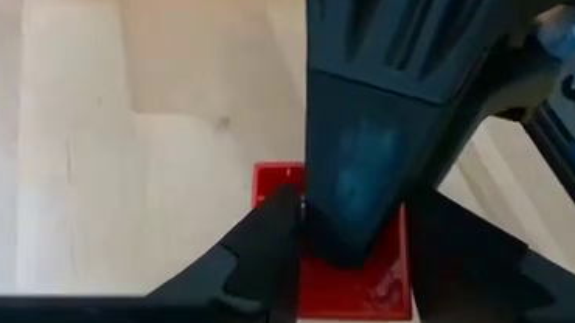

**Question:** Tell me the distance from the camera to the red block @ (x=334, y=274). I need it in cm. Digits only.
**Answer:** 9.8

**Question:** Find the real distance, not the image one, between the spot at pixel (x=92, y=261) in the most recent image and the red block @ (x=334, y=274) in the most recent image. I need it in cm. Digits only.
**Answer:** 12.1

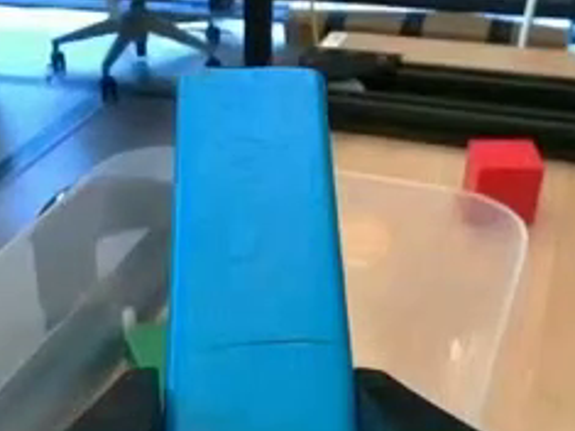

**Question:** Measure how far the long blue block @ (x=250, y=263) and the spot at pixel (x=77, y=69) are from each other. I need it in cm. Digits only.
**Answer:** 318.5

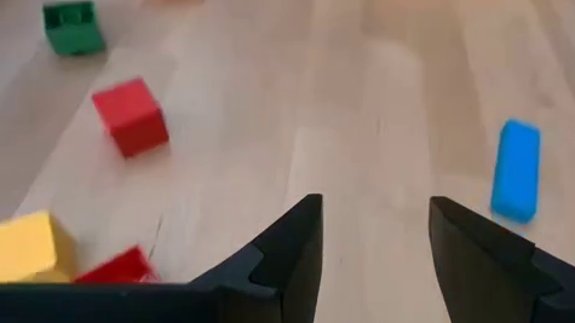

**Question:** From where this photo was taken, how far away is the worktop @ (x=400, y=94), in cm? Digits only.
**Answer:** 29.5

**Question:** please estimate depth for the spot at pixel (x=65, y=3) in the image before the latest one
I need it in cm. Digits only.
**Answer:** 343.1

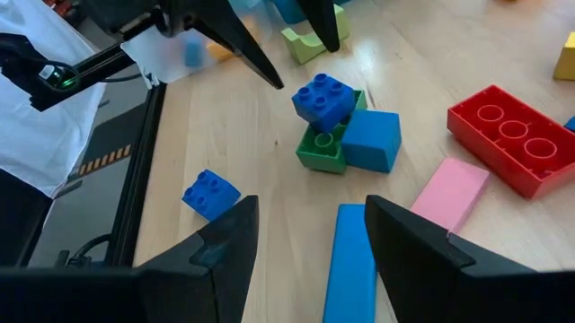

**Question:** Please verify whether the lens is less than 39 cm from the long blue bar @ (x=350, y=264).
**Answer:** Yes

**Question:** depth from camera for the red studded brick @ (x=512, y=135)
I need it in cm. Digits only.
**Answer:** 16.4

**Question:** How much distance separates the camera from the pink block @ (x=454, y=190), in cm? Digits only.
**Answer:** 16.0

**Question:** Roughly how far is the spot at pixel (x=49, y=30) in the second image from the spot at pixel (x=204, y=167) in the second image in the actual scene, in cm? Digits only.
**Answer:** 349.7

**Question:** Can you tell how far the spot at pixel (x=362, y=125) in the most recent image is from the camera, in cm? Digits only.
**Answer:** 19.1

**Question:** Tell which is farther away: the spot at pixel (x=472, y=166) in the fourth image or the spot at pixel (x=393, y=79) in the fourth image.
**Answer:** spot at pixel (x=393, y=79) in the fourth image

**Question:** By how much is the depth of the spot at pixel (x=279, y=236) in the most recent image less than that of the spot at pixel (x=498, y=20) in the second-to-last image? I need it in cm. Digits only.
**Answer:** 16.2

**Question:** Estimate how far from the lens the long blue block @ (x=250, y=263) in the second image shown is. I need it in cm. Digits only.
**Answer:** 10.7

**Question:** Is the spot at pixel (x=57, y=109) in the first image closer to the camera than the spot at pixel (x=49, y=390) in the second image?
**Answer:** Yes

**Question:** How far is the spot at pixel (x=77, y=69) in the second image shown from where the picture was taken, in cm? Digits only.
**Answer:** 312.2

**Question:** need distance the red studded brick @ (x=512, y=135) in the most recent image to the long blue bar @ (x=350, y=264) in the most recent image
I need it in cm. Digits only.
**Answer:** 11.8

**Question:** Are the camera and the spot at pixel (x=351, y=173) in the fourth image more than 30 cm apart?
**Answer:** No

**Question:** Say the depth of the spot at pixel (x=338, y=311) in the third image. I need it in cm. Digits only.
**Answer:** 20.4

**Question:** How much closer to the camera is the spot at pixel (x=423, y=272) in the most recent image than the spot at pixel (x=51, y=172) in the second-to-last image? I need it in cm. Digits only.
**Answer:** 16.7

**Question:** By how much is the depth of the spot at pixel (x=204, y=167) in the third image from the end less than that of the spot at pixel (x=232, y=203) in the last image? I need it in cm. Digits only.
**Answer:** 11.5

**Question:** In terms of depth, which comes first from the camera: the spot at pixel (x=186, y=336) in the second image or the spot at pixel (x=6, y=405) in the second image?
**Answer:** spot at pixel (x=186, y=336) in the second image

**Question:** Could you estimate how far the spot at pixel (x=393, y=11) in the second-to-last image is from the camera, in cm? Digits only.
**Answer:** 35.6

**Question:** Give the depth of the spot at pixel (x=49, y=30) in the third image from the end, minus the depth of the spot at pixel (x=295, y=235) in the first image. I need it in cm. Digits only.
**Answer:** 328.3

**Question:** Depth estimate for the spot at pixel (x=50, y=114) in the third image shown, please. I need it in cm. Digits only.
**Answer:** 26.3

